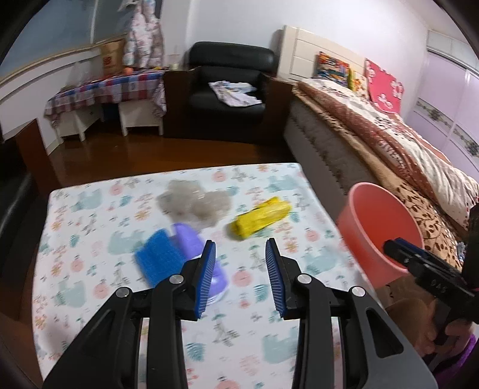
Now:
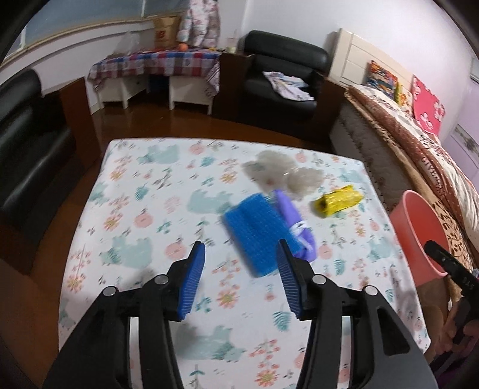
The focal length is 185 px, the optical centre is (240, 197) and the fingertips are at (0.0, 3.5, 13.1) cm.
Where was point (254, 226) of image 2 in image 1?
[157, 264]
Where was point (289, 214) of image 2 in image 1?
[189, 248]
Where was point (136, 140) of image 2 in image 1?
[70, 188]
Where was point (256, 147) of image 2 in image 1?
[169, 177]
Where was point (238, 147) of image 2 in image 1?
[153, 180]
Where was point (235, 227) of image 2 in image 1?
[144, 265]
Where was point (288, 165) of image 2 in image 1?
[192, 193]
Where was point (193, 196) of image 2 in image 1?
[112, 238]
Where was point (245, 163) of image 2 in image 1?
[159, 195]
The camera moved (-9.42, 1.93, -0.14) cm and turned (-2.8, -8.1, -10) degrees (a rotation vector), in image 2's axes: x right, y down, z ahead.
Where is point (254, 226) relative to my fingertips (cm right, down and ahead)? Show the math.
In image 1: (157, 264)
Lens distortion: too large to triangulate
Estimated depth ≈ 20.2 cm
Right of the camera = (x - centre x) × depth / focal length = (254 - 240) × 20.2 / 185 = 1.5 cm
Down from the camera = (y - centre y) × depth / focal length = (226 - 197) × 20.2 / 185 = 3.2 cm
From the fingertips = (right, down, depth) - fingertips = (1.5, 3.2, 20.2) - (0.0, 3.5, 13.1) = (1.5, -0.3, 7.1) cm
Would closing now pinch that exact spot? no
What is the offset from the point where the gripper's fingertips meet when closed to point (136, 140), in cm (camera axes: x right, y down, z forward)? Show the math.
In image 1: (70, 188)
Lens distortion: too large to triangulate
Estimated depth ≈ 27.4 cm
Right of the camera ≈ -18.0 cm
Down from the camera ≈ -10.0 cm
From the fingertips = (right, down, depth) - fingertips = (-18.0, -10.0, 27.4) - (0.0, 3.5, 13.1) = (-18.0, -13.5, 14.3) cm
Would closing now pinch that exact spot? no
